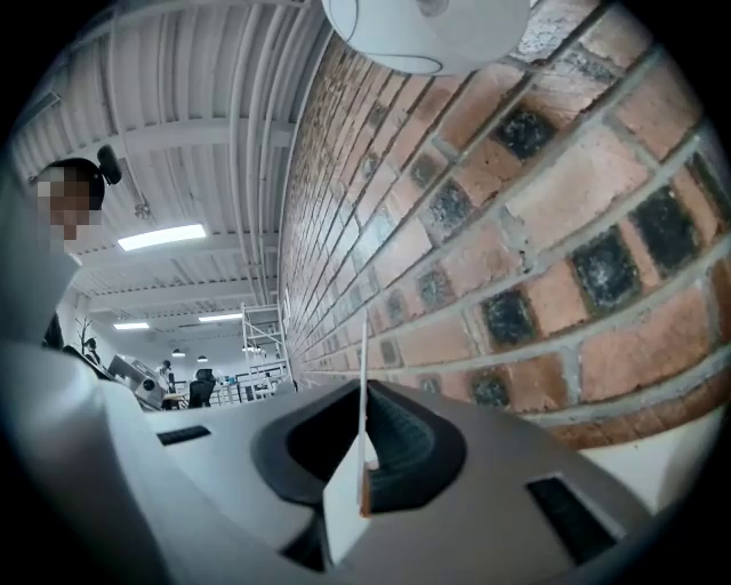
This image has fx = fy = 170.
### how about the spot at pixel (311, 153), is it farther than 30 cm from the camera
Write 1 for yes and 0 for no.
1

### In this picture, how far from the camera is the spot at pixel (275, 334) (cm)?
251.1 cm

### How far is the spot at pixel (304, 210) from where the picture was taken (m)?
0.731 m

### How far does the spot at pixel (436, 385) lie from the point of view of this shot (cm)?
18.6 cm

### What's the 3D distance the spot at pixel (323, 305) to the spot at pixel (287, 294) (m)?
1.198 m

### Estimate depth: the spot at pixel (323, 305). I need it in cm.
55.5 cm

